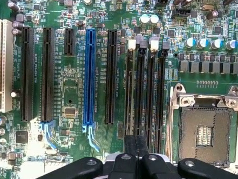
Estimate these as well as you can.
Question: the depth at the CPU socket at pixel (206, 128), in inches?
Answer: 8.4 inches

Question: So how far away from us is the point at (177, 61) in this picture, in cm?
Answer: 20.8 centimeters

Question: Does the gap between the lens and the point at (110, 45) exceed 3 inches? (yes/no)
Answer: yes

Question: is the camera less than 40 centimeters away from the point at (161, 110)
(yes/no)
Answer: yes

